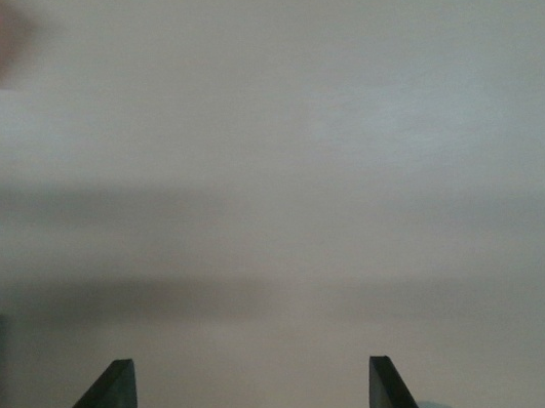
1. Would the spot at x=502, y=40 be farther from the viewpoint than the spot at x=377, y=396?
Yes.
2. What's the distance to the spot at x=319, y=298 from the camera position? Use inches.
13.3 inches.
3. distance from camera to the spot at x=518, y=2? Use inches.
12.6 inches.
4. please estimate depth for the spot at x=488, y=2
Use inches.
12.5 inches.
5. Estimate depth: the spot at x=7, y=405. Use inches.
13.1 inches.
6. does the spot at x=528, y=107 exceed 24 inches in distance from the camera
No.
